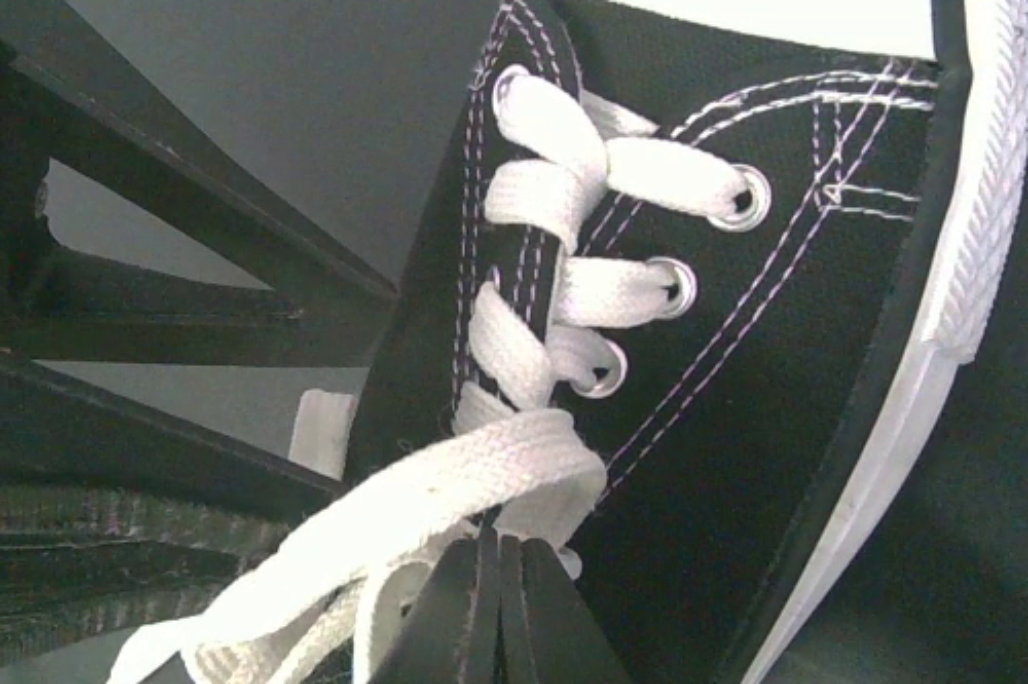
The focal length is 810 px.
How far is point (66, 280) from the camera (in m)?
0.134
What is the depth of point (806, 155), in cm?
10.8
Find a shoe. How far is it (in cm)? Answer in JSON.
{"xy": [712, 245], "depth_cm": 11.5}
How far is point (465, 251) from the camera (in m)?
0.135
